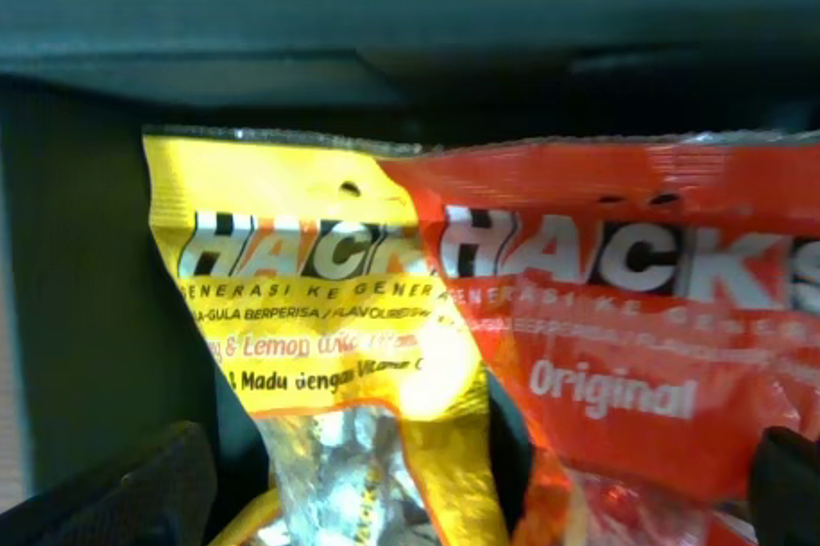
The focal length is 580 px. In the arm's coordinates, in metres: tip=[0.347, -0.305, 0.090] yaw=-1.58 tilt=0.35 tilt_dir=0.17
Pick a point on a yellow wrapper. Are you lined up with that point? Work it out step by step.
Yellow wrapper: at (333, 330)
Spot straight below the gripper: (486, 348)
Error right in the image ≈ -0.037 m
Error up in the image ≈ 0.009 m
Image right, in the arm's axes = (cos(yaw), sin(yaw)) = (cos(-1.58), sin(-1.58)) = (-0.009, -1.000)
Image up, in the arm's axes = (-sin(yaw), cos(yaw)) = (1.000, -0.009)
Move = error right × image right + error up × image up = -0.037 × (-0.009, -1.000) + 0.009 × (1.000, -0.009) = (0.009, 0.037) m
Target = tip + move = (0.347, -0.305) + (0.009, 0.037) = (0.356, -0.268) m
Distance to move = √(0.009² + 0.037²) = 0.038 m
Lined up (within 0.02 m)? 0.038 ≥ 0.02, so no
